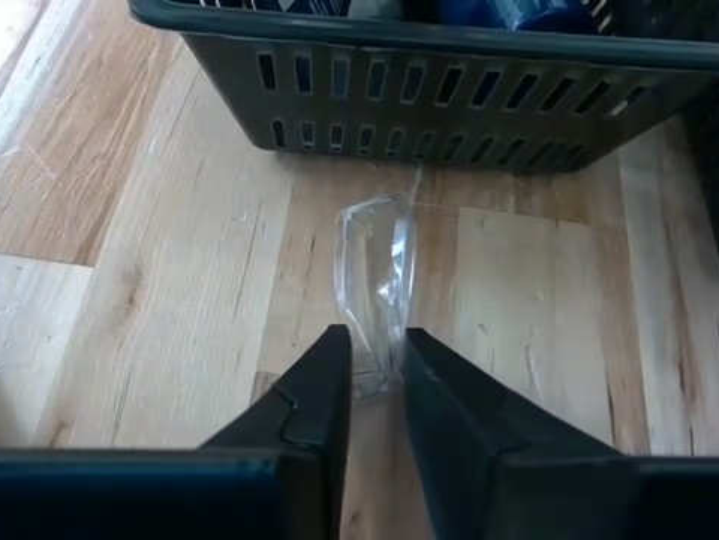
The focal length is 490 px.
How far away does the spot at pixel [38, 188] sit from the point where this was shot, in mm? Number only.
120
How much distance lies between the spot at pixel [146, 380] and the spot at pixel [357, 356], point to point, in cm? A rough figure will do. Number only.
5
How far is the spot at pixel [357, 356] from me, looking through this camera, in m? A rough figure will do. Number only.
0.11
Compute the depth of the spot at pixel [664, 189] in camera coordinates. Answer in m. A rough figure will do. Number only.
0.14
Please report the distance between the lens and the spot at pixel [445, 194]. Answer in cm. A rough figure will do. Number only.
13
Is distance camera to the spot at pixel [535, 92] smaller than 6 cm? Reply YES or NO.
NO
